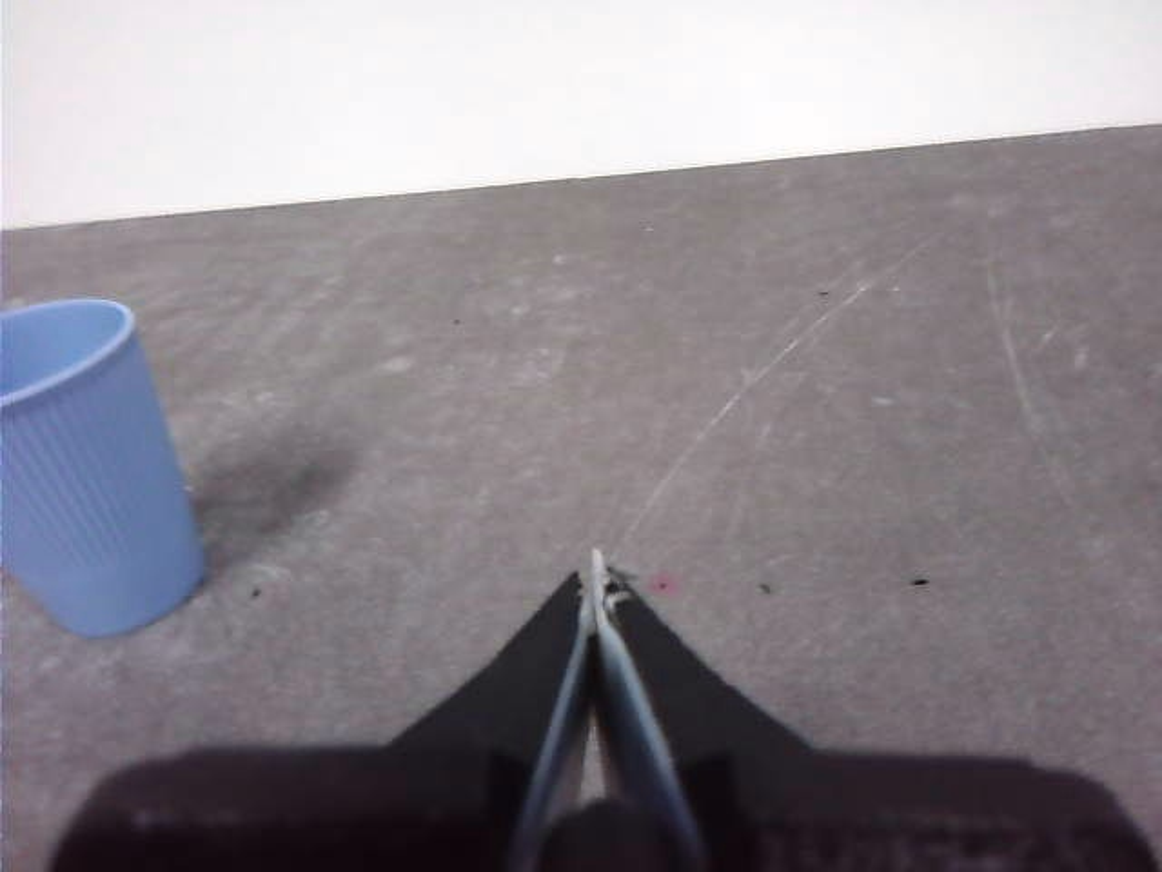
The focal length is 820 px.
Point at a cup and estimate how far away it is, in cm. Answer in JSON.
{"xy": [80, 469], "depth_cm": 26.7}
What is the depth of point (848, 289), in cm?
47.5
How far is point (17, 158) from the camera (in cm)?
74.4
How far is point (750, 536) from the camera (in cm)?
31.3
